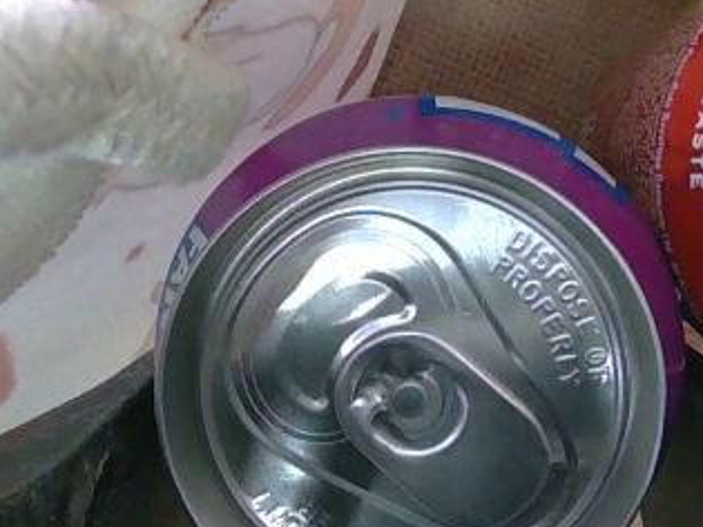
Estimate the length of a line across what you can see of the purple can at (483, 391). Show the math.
Physical size ≈ 5.7 cm
Edge pixels: (166, 289), (659, 448)
Apparent size = √((659 - 166)² + (448 - 289)²) = 518 px
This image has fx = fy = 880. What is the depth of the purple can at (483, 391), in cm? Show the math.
Depth = focal length × physical size / apparent size = 880 × 5.7 / 518 = 9.7 cm
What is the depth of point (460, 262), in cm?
9.4
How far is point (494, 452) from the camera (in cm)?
9.5
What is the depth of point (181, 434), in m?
0.10
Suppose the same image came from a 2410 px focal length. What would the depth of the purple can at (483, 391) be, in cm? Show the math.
Depth = focal length × physical size / apparent size = 2410 × 5.7 / 518 = 26.5 cm
